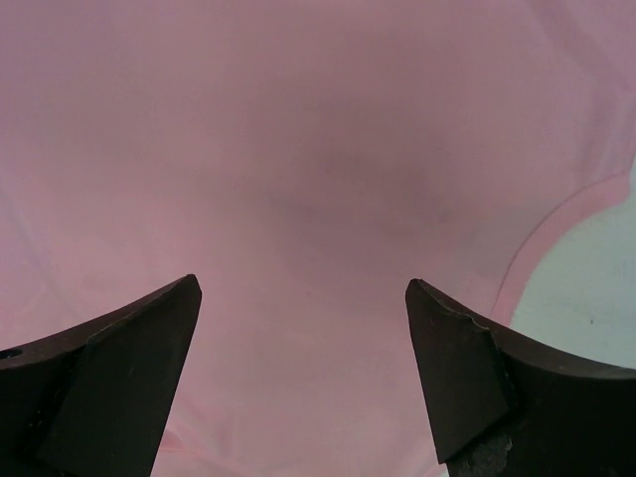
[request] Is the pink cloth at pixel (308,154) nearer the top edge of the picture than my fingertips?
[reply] yes
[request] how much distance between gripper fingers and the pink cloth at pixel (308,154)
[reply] 118 mm
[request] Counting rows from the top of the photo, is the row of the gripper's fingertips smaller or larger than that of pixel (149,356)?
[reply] smaller
